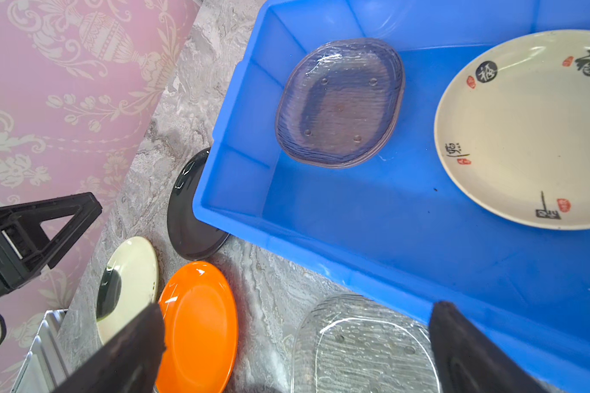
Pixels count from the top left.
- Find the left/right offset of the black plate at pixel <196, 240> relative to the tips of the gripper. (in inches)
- 5 inches left
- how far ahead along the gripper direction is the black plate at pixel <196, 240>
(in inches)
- 10 inches
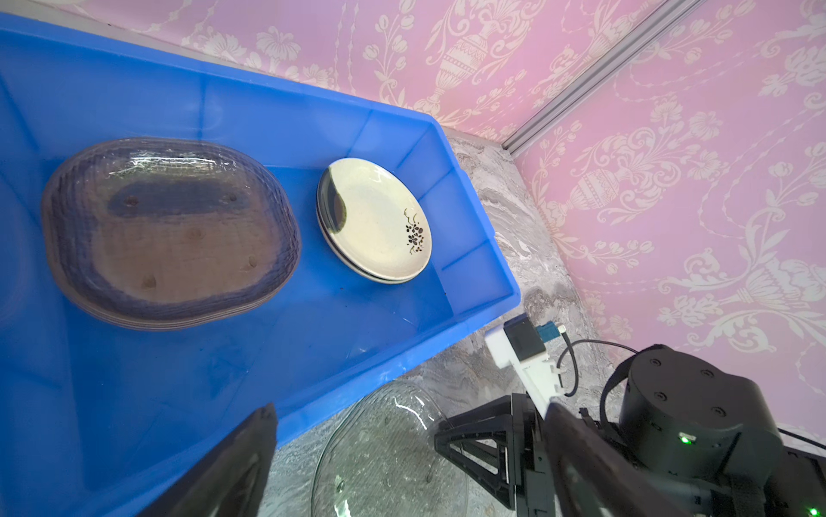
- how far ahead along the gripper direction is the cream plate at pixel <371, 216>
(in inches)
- 10 inches
